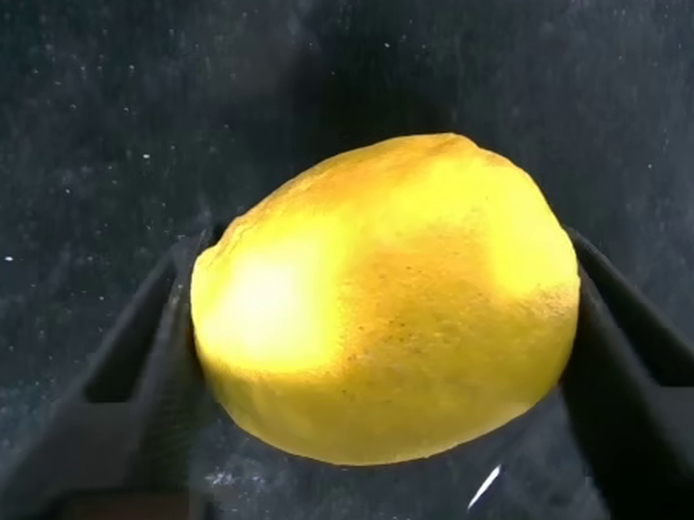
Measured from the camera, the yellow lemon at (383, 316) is 8 centimetres away.
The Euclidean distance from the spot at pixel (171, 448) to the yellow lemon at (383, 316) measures 4 centimetres.
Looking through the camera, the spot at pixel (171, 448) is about 8 centimetres away.
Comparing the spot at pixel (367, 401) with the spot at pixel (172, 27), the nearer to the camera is the spot at pixel (367, 401).
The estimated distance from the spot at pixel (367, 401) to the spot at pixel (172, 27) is 9 centimetres.
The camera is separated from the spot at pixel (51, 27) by 10 centimetres.
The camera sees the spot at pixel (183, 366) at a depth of 8 centimetres.
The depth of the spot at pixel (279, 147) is 13 centimetres.
